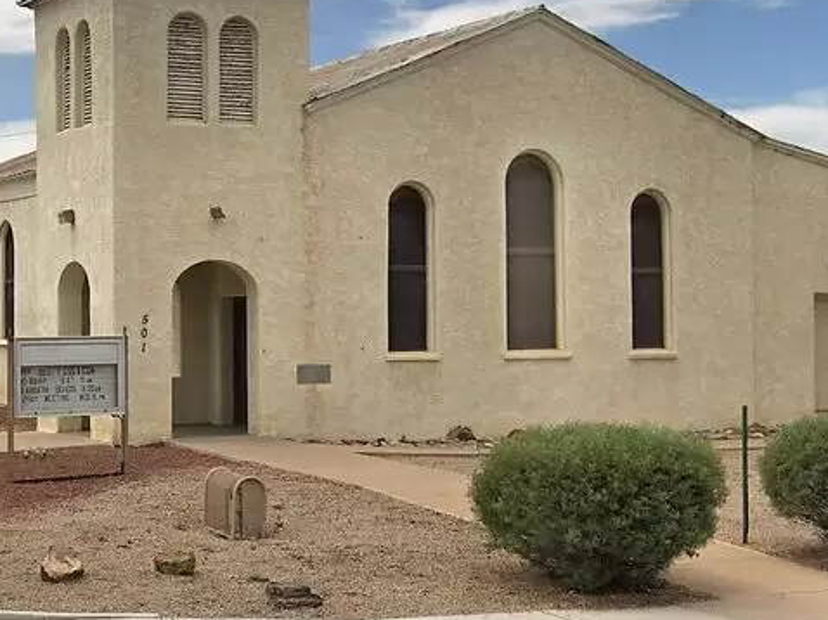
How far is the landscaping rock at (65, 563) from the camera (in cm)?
1318.0
